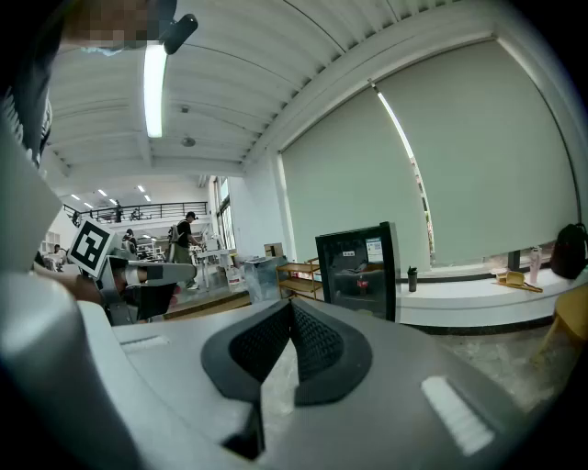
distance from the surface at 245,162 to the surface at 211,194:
2.9 m
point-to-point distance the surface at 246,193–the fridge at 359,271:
3.1 m
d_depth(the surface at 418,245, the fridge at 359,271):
0.4 m
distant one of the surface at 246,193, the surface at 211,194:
the surface at 211,194
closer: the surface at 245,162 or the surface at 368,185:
the surface at 368,185
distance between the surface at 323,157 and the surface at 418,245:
1.6 m
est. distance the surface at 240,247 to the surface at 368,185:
3.5 m
